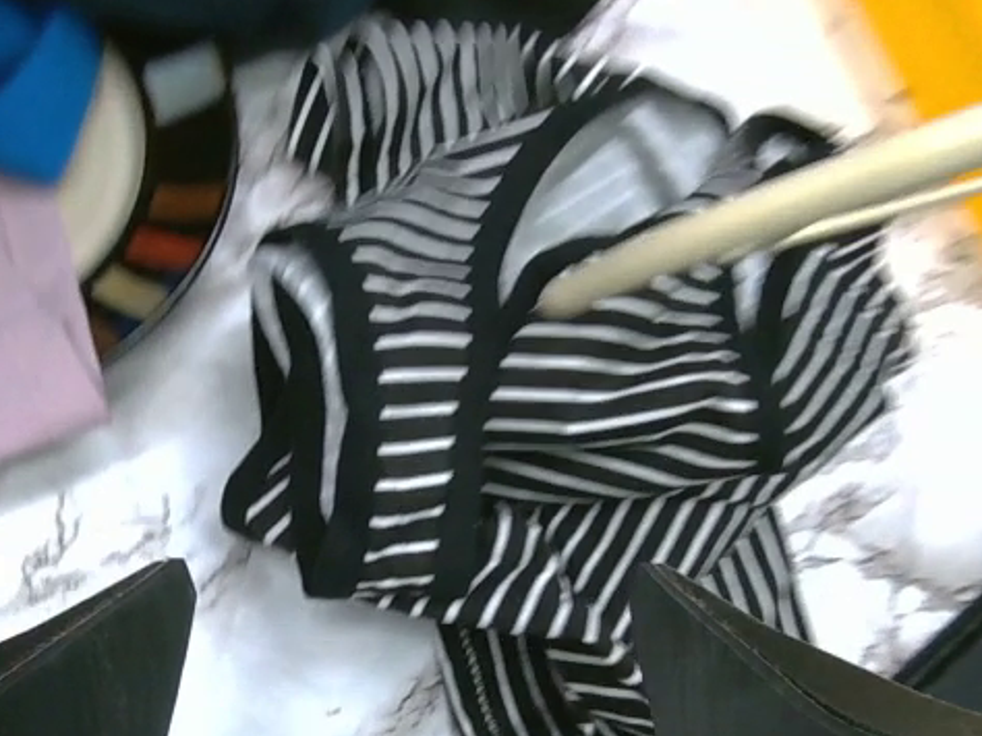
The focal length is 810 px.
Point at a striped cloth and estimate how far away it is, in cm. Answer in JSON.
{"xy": [469, 463], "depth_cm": 22.5}
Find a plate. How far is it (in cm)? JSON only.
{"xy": [152, 173], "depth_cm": 27.9}
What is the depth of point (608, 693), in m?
0.242
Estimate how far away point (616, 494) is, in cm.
26.1
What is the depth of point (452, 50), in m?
0.298
